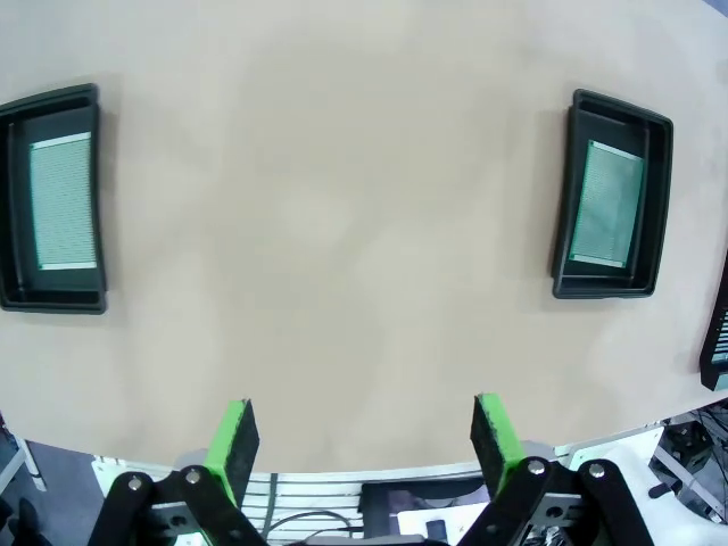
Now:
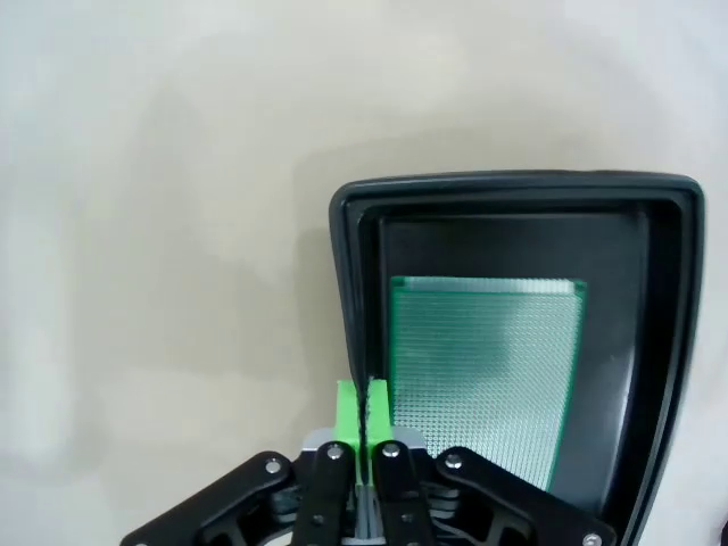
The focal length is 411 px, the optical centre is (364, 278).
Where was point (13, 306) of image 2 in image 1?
[307, 112]
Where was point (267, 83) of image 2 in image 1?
[482, 26]
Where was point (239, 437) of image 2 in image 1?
[454, 195]
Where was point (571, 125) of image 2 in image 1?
[600, 68]
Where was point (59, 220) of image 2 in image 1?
[362, 65]
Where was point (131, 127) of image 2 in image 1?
[414, 28]
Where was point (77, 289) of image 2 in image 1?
[370, 104]
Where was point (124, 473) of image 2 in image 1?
[370, 228]
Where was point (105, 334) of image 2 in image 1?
[385, 131]
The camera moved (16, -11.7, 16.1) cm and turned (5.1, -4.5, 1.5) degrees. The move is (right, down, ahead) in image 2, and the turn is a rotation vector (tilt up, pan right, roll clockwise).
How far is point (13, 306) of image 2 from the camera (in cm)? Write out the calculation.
In image 1: (307, 112)
Lens distortion: too large to triangulate
Depth ~ 15.8 cm
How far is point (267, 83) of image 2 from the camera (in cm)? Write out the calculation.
In image 1: (482, 26)
Lens distortion: too large to triangulate
Depth ~ 15.0 cm
